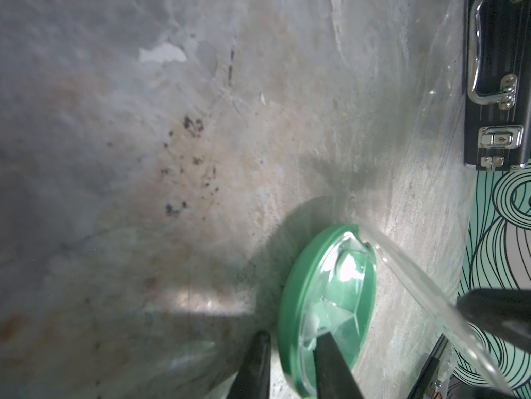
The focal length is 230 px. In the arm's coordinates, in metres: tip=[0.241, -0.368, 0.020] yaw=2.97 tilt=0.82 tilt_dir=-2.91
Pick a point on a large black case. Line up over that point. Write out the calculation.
Large black case: pixel (499, 88)
Spot straight below the gripper: (292, 336)
Offset right in the image ≈ 0.289 m
Offset up in the image ≈ 0.139 m
Image right, in the arm's axes = (cos(yaw), sin(yaw)) = (cos(2.97), sin(2.97)) = (-0.985, 0.171)
Image up, in the arm's axes = (-sin(yaw), cos(yaw)) = (-0.171, -0.985)
Move = offset right × image right + offset up × image up = 0.289 × (-0.985, 0.171) + 0.139 × (-0.171, -0.985) = (-0.308, -0.087) m
Target = tip + move = (0.241, -0.368) + (-0.308, -0.087) = (-0.067, -0.455) m
Distance to move = √((-0.308)² + (-0.087)²) = 0.320 m
Lined up to begin with (within 0.02 m)? 0.320 ≥ 0.02, so no
